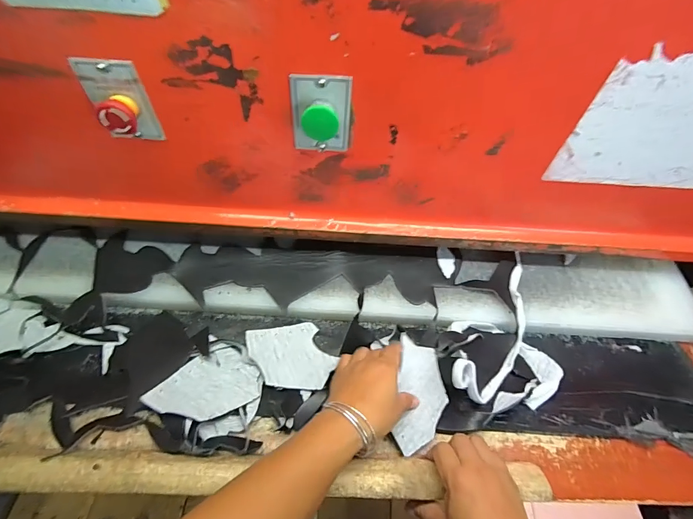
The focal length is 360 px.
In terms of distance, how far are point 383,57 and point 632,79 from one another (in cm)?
23.9

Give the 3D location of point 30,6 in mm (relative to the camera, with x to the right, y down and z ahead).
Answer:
(-272, -218, 311)

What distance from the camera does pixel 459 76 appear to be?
34.8 cm

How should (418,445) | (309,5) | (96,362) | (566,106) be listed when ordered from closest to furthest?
(309,5) < (566,106) < (418,445) < (96,362)

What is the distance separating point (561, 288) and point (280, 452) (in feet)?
1.553

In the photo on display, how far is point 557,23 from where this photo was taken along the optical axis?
0.992 feet

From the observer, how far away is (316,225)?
52.4 cm

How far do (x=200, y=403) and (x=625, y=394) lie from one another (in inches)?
22.11

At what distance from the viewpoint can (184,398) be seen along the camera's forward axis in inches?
17.49

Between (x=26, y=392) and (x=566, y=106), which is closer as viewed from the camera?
(x=566, y=106)

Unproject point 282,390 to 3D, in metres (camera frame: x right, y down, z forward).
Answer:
(-0.084, 0.171, 0.473)

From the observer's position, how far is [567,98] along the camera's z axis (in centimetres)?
36.2

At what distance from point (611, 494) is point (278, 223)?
1.762 ft

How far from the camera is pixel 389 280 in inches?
21.72

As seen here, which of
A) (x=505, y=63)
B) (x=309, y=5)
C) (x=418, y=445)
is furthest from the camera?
(x=418, y=445)

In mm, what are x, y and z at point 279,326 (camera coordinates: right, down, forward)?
(-98, 99, 531)

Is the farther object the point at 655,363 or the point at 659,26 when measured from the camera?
the point at 655,363

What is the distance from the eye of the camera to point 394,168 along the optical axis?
0.444m

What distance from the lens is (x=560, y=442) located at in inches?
17.98

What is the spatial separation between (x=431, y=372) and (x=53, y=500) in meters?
1.284

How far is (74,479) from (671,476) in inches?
26.98

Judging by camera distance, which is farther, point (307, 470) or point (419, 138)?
point (419, 138)

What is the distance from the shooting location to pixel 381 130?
404 mm
